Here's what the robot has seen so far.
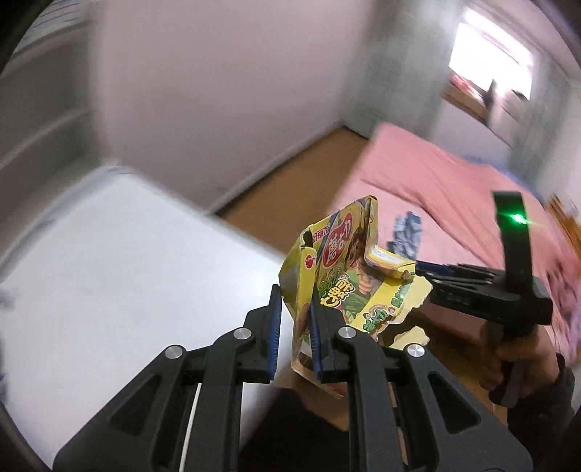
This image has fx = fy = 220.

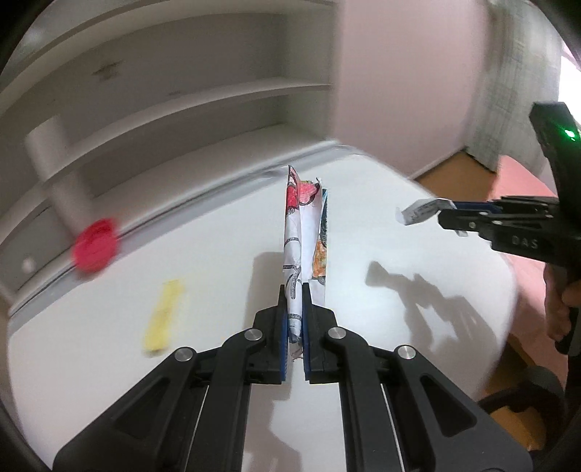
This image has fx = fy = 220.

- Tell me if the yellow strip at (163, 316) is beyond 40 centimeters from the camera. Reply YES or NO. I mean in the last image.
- NO
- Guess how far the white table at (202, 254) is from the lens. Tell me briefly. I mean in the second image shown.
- About 23.4 centimeters from the camera.
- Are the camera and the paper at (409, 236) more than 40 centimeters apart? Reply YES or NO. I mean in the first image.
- NO
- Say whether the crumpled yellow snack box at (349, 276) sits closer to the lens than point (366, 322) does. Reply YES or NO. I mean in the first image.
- NO
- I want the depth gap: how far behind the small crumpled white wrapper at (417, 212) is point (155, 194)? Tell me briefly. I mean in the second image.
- Approximately 12.4 centimeters.
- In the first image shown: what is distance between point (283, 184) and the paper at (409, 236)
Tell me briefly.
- Straight line: 129.7 centimeters.
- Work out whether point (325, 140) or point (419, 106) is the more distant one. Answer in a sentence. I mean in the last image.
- Point (419, 106) sits farther back.
